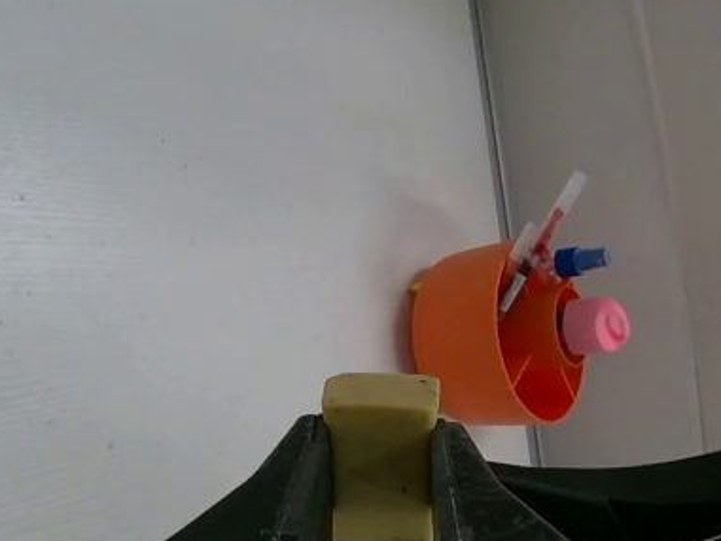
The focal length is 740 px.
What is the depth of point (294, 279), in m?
0.501
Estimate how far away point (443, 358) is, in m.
0.559
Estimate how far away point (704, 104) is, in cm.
69.9
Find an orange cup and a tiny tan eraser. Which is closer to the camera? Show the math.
Orange cup: pixel (504, 371), depth ≈ 52.7 cm
Tiny tan eraser: pixel (379, 417), depth ≈ 13.4 cm
Comparison: 13.4 < 52.7
Answer: tiny tan eraser
